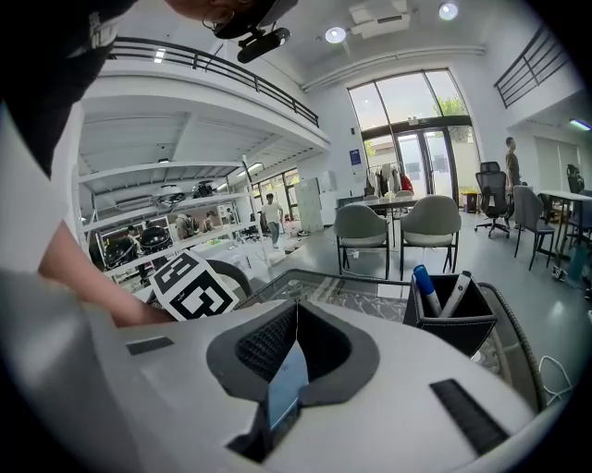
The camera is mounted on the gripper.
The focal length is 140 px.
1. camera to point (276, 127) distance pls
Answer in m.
2.329 meters
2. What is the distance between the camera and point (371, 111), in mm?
3238 millimeters
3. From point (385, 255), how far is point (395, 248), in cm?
27.3 centimeters
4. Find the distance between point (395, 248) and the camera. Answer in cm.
182.4 centimeters
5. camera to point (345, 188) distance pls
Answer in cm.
423.8 centimeters
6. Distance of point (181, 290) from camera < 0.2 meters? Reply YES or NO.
YES
